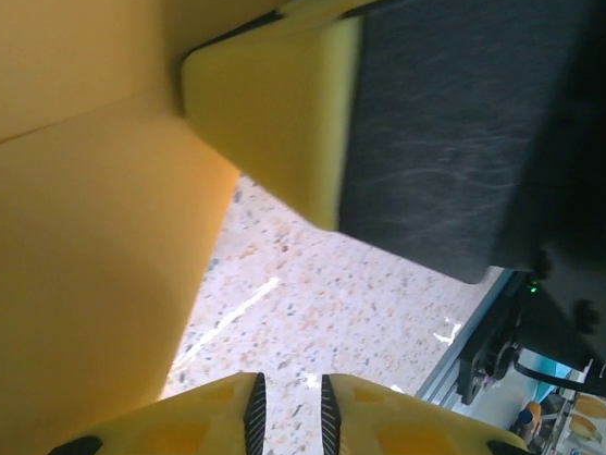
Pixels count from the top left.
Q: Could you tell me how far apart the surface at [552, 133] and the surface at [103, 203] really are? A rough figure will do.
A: 3 inches.
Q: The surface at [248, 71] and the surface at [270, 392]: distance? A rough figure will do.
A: 4 inches.
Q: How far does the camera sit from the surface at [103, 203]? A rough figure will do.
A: 3 inches.
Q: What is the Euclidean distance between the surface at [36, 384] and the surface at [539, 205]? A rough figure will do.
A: 4 inches.
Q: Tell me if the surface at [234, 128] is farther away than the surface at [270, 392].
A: No.
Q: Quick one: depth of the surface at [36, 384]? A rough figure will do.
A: 3 inches.
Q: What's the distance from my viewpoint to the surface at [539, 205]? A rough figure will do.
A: 3 inches.
